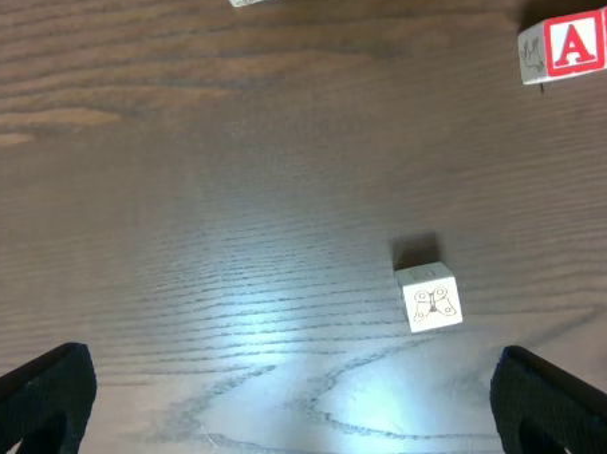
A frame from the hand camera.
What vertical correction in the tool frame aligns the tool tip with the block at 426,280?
The gripper should go 2.8 inches down.

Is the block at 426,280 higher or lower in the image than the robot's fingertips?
The block at 426,280 is higher in the image.

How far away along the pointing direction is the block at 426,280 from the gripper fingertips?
It's 5.3 inches.

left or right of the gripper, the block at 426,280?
Easy: right.

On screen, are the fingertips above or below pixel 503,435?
In the image, the fingertips are above pixel 503,435.

